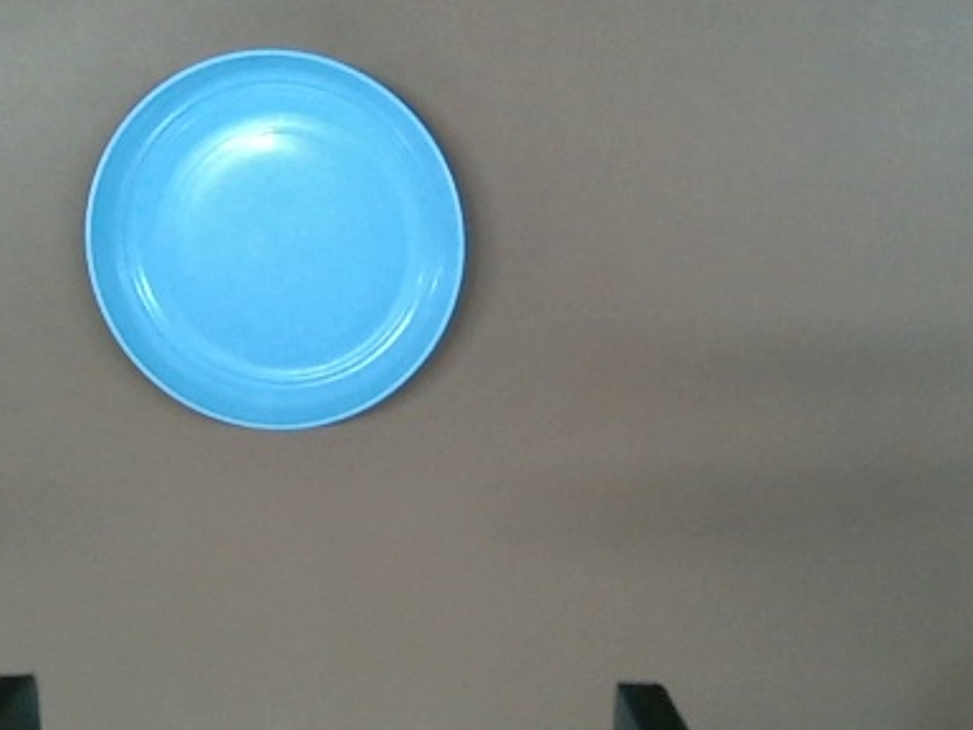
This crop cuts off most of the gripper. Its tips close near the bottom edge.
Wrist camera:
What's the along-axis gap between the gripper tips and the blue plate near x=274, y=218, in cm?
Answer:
37.5 cm
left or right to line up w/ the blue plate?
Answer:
Left
